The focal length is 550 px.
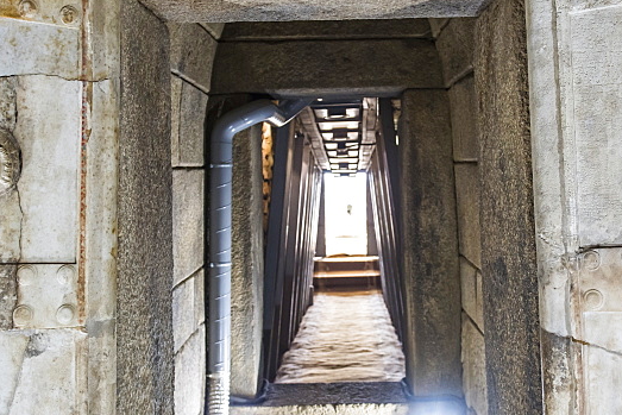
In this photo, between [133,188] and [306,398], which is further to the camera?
[306,398]

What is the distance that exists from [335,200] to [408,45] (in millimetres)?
14139

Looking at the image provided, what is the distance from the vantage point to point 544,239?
1.31 meters

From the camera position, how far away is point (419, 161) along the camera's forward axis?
322cm

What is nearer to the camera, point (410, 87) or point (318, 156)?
point (410, 87)

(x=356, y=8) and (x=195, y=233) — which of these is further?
(x=195, y=233)

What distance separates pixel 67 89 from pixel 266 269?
2.79 metres

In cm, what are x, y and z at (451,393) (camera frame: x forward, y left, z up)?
(329, -87, -113)

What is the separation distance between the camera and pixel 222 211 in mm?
3229

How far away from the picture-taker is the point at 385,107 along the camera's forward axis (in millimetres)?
3974

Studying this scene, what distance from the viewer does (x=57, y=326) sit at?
1388 millimetres

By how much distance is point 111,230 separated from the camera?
1445 millimetres

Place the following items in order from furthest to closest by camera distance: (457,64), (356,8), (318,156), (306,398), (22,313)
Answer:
1. (318,156)
2. (306,398)
3. (457,64)
4. (356,8)
5. (22,313)

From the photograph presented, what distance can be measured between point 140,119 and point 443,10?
1015mm

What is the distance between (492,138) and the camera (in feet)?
5.61

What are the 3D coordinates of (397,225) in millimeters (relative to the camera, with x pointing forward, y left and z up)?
(3940, -647, -126)

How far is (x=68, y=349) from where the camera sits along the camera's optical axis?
1394 mm

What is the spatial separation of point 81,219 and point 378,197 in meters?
5.00

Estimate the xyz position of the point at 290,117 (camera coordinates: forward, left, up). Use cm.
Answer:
(353, 12, 59)

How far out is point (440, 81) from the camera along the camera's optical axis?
3179 millimetres

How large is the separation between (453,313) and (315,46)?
181 centimetres

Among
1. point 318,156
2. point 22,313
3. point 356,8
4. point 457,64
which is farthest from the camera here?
point 318,156

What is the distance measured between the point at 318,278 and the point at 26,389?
6.72m
